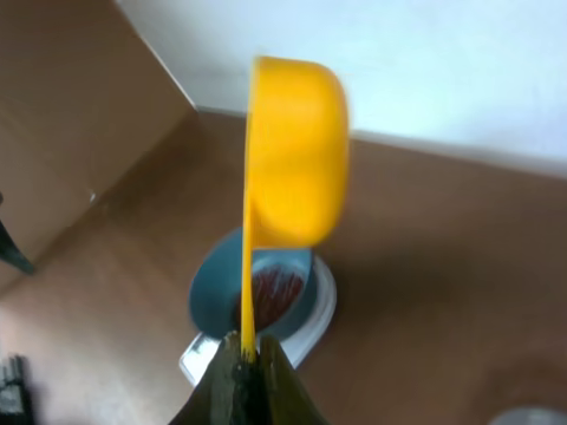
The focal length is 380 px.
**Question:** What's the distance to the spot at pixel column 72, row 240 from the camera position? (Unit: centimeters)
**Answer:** Around 97.2 cm

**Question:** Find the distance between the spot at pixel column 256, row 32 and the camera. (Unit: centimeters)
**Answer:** Around 68.1 cm

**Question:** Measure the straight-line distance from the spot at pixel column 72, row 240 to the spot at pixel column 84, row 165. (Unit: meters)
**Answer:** Around 0.221 m

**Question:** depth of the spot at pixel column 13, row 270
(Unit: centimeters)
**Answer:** Around 99.6 cm

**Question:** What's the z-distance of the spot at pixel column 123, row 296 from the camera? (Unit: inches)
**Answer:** Around 27.8 in

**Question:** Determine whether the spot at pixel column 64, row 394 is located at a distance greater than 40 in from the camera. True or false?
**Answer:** False

